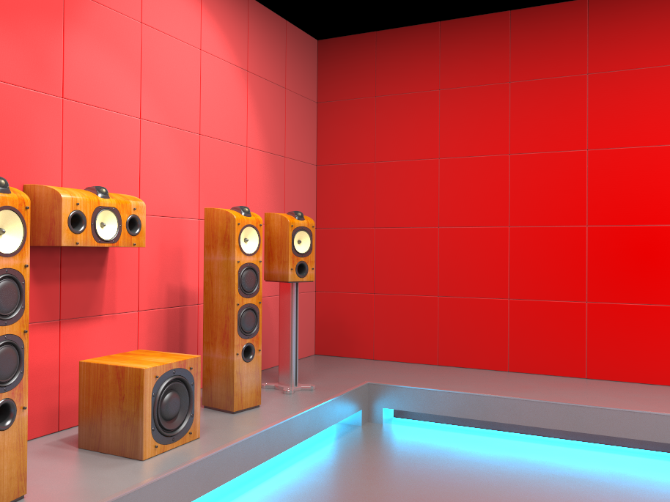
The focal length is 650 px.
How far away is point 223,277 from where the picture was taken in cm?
330

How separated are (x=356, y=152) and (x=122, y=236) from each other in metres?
2.46

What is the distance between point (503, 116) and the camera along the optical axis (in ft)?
14.8

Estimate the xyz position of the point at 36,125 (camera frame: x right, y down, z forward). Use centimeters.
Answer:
(-129, -54, 277)

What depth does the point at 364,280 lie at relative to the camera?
4970 millimetres

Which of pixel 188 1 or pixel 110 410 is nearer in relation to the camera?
pixel 110 410

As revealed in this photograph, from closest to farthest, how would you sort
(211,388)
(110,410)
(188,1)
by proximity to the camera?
(110,410) → (211,388) → (188,1)

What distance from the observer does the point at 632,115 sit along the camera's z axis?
13.7 ft

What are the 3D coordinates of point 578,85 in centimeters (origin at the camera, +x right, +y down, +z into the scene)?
(161, -110, 432)

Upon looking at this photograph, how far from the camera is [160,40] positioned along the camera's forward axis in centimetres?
349

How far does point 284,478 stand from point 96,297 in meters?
1.24

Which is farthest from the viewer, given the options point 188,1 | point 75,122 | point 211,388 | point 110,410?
point 188,1

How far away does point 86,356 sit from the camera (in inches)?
120

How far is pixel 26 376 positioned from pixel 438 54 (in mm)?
3642

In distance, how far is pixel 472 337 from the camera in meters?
4.61

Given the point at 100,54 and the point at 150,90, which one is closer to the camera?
the point at 100,54

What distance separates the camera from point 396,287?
4862mm

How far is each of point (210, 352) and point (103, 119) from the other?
4.17 ft

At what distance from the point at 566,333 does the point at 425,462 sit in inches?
61.7

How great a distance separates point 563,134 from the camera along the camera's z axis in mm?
4357

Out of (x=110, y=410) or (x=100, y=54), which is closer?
(x=110, y=410)

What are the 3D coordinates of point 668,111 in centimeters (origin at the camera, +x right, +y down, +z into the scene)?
(208, -87, 409)

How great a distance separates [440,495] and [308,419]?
804mm
